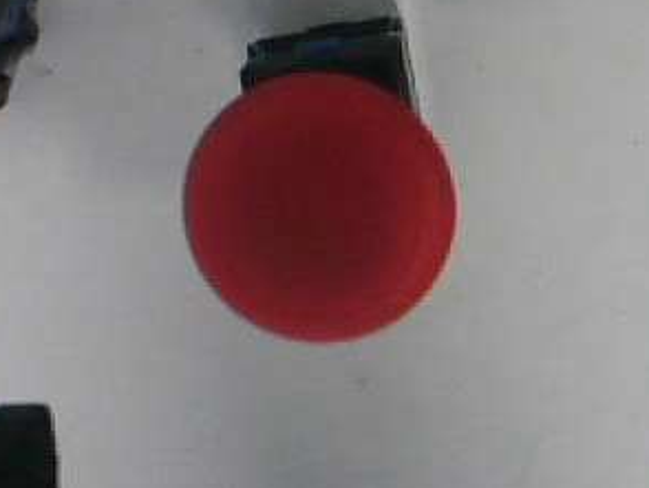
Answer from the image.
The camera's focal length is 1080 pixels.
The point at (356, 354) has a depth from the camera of 236 millimeters.
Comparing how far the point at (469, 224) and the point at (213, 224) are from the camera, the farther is the point at (469, 224).
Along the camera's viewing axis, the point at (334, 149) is 146 millimeters out.
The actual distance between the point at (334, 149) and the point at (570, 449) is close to 121 millimeters.
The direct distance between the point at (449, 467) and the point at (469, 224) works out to 56 millimeters.
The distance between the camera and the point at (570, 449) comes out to 238 millimeters.
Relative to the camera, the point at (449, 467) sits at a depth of 242 millimeters.
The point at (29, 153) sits 229 millimeters from the camera.
